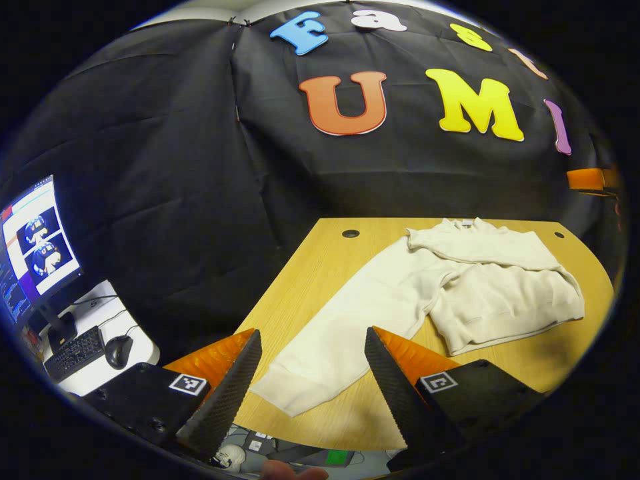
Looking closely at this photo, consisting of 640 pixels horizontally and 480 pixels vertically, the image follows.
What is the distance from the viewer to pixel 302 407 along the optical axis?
7.28 inches

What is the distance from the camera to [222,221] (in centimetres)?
71.8

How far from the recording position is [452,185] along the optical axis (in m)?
0.60

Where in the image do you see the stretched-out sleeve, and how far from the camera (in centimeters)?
[344, 327], 30.4 centimeters

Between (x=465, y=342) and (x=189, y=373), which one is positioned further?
(x=465, y=342)

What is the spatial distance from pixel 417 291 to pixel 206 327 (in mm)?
844

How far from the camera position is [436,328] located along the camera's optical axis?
0.27m

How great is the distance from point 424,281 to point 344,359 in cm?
20.7

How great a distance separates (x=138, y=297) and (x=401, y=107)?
1183mm

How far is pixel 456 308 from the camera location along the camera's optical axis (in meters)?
0.27

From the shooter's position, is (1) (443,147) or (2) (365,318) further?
(1) (443,147)

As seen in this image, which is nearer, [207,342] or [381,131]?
[381,131]

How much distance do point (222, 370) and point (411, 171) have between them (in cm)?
73.4

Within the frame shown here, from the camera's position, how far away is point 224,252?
2.456 ft

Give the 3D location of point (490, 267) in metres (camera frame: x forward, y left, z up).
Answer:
(0.356, -0.375, -0.065)

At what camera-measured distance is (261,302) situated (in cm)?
39.1

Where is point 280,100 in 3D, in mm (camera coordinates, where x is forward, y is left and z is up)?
(615, 141, 582)

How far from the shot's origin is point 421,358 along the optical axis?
0.09 metres
